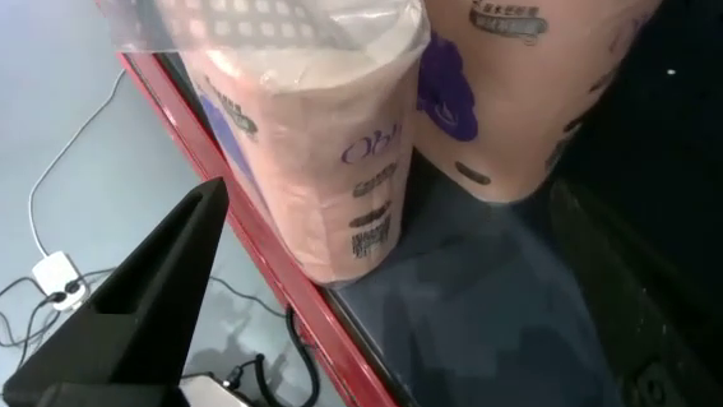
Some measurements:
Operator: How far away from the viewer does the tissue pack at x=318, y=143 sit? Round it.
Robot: about 15 centimetres
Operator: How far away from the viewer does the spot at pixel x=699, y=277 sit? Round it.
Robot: about 27 centimetres
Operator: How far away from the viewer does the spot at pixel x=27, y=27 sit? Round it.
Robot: about 153 centimetres
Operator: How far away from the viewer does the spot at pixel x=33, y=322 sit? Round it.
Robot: about 109 centimetres
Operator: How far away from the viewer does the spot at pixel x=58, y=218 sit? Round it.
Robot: about 121 centimetres
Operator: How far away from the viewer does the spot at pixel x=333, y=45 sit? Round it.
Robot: about 13 centimetres
